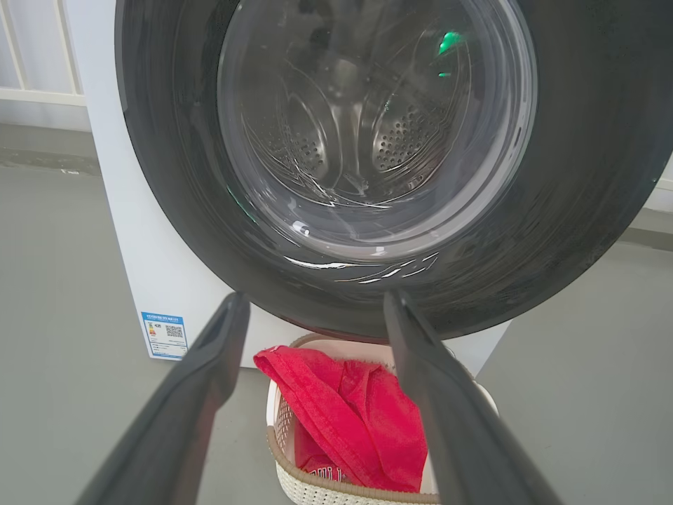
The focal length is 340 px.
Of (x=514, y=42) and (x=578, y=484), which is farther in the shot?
(x=578, y=484)

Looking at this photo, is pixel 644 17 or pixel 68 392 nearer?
pixel 644 17

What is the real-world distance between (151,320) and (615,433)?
0.920m

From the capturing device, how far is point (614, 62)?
303 mm

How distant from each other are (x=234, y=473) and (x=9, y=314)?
1.537ft

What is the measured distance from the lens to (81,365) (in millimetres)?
493

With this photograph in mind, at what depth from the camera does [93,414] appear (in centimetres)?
44.1

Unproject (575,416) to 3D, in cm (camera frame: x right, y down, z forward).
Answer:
(49.6, 34.0, 69.0)

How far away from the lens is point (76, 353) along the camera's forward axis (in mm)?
506

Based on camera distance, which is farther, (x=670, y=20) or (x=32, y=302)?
(x=32, y=302)

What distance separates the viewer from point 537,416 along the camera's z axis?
664 mm

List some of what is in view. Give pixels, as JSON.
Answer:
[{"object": "steel drum", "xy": [407, 133]}]

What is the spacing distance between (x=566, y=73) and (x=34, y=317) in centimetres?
81.0

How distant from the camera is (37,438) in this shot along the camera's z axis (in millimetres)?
395

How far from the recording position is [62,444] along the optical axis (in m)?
0.400

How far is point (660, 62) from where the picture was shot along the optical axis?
28.5 cm

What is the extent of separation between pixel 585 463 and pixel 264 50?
833mm

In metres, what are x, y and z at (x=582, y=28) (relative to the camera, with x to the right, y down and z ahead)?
(0.215, -0.196, 0.301)
